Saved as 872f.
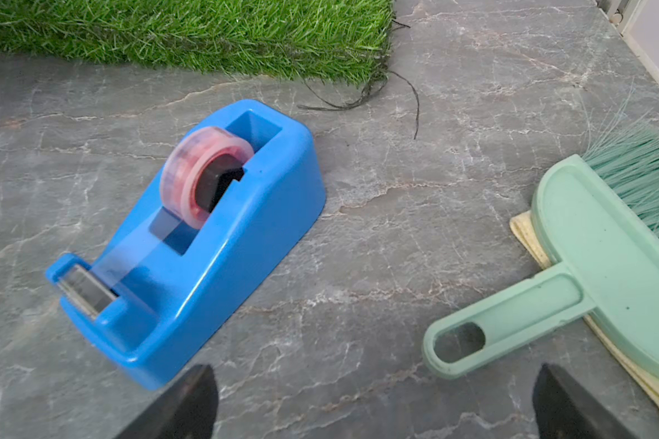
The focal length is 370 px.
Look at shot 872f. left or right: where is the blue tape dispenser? Left
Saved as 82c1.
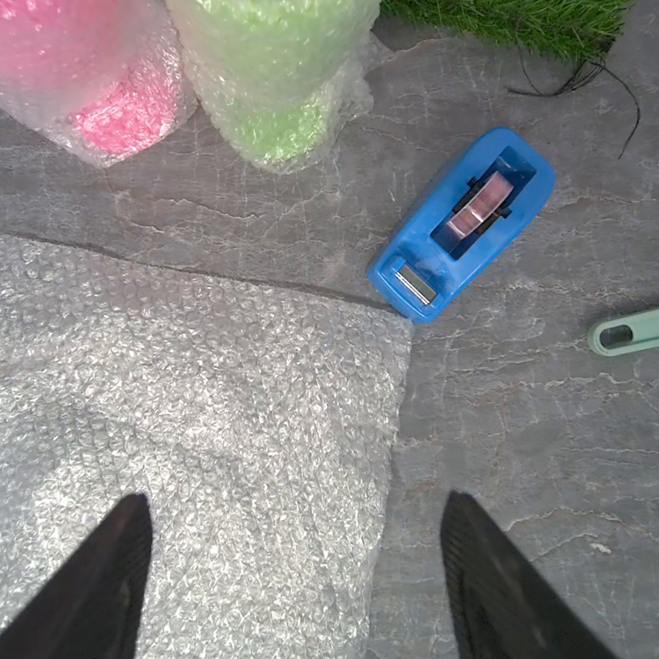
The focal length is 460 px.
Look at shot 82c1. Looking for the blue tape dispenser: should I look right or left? Right
